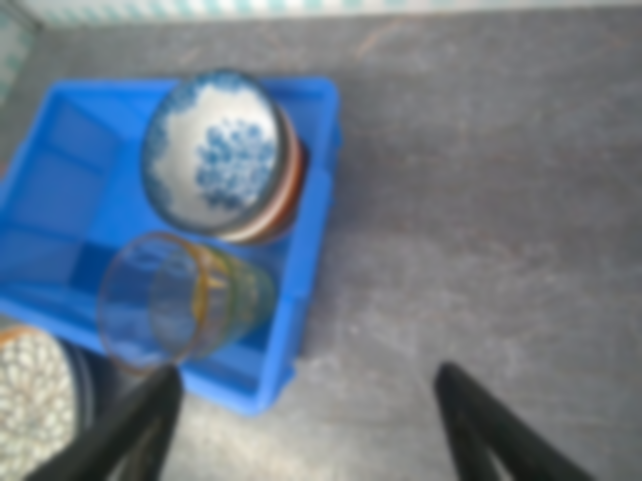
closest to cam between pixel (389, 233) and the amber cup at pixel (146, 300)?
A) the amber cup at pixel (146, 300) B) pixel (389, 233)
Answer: A) the amber cup at pixel (146, 300)
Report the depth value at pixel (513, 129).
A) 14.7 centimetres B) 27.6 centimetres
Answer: B) 27.6 centimetres
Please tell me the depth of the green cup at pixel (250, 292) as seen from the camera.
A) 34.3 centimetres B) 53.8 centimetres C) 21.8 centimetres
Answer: C) 21.8 centimetres
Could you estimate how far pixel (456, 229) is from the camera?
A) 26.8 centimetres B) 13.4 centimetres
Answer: A) 26.8 centimetres
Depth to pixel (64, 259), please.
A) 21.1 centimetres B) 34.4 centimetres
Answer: B) 34.4 centimetres
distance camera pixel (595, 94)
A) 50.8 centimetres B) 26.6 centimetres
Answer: B) 26.6 centimetres
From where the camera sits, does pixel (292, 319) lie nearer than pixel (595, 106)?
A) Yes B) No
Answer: A) Yes
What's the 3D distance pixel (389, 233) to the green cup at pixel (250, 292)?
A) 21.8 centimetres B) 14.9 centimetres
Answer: B) 14.9 centimetres
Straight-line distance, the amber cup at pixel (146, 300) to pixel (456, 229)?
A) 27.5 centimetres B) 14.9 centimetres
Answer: A) 27.5 centimetres
